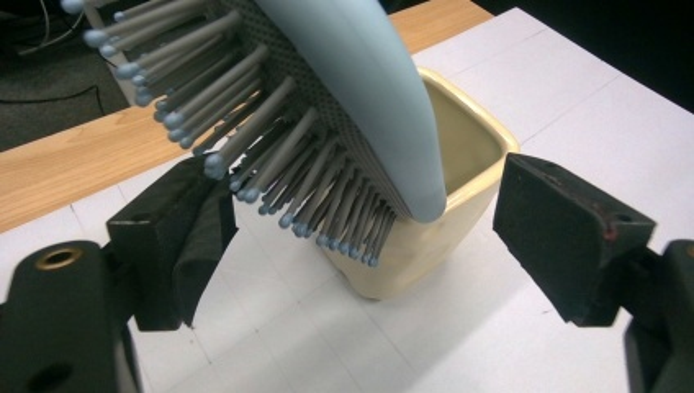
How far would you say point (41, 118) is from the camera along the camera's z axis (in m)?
1.130

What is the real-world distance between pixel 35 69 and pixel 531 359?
168.9 cm

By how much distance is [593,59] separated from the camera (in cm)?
40.2

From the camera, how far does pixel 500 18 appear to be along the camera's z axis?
433 mm

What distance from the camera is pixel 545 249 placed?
0.085 m

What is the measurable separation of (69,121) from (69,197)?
1.118 meters

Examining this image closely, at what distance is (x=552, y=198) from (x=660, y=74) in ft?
1.751

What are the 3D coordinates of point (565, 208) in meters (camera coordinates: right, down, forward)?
(0.049, 0.003, 0.079)

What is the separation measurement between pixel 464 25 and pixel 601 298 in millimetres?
462

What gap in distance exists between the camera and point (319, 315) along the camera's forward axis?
8.69 inches

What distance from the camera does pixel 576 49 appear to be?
40.9 centimetres

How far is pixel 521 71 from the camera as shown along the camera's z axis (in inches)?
15.00

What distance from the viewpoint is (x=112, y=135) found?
30.9cm

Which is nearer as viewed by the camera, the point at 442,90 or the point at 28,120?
the point at 442,90

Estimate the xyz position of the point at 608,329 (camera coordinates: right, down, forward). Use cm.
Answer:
(17.3, 8.8, 23.1)

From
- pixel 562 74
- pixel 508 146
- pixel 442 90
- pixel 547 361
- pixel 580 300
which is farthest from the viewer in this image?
pixel 562 74

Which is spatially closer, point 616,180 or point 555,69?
point 616,180
